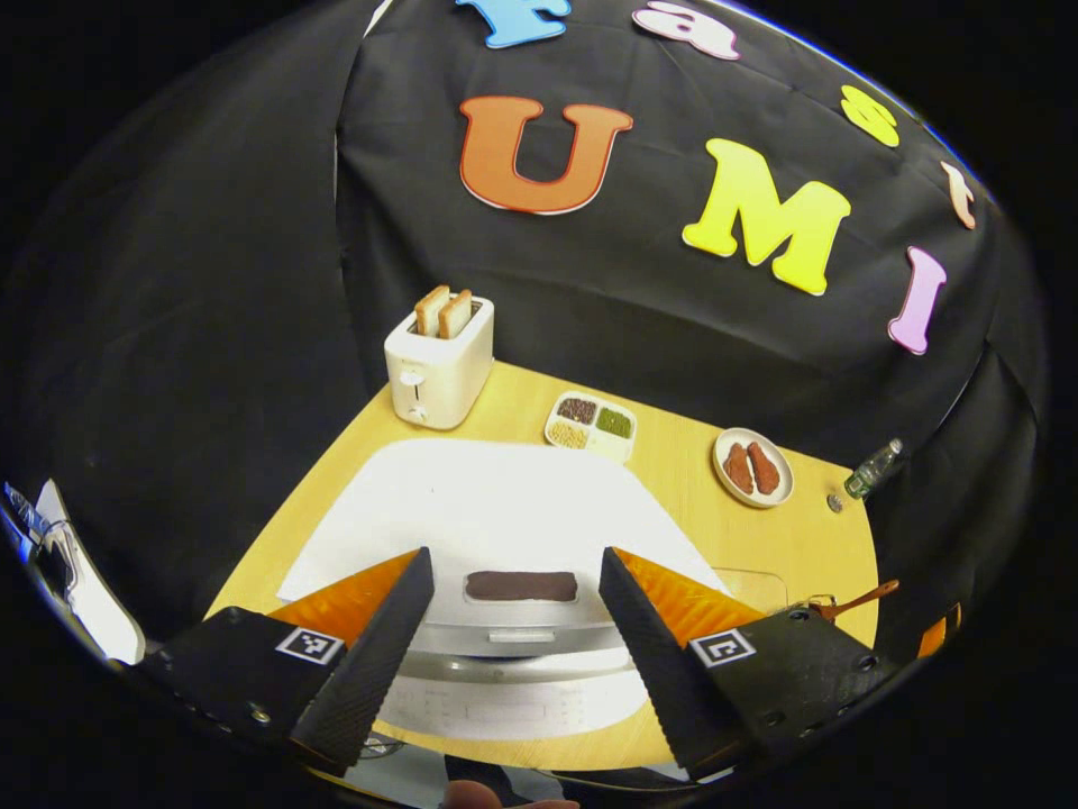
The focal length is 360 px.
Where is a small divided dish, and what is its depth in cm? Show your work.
Position in the image: (591, 425)
Opposite edges: (549, 413), (634, 437)
Apparent size = √((634 − 549)² + (437 − 413)²) = 88 px
Physical size ≈ 14.5 cm
Depth = focal length × physical size ÷ apparent size = 360 × 14.5 ÷ 88 = 59.3 cm
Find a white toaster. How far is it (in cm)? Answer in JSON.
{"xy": [440, 369], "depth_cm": 45.0}
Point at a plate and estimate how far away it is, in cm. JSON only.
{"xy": [736, 436], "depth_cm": 60.7}
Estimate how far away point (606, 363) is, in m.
0.74
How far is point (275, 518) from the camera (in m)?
0.36
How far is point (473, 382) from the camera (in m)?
0.55
